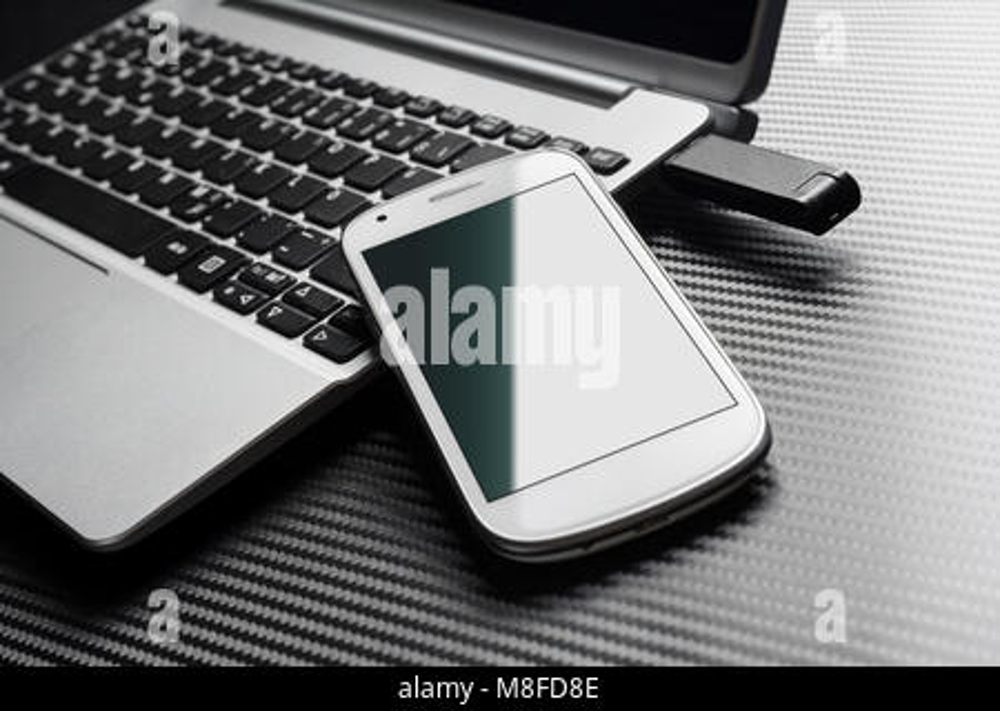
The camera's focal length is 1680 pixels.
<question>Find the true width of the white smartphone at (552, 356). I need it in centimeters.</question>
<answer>My estimate is 7.4 cm.</answer>
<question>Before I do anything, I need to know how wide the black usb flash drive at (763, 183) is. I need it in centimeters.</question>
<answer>1.9 cm or so.</answer>
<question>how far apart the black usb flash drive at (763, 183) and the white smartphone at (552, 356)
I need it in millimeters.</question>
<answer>I get 92 mm.</answer>
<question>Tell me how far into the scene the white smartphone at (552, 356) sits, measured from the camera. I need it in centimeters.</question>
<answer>About 43.9 cm.</answer>
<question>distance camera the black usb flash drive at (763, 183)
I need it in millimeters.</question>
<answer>I'd say 485 mm.</answer>
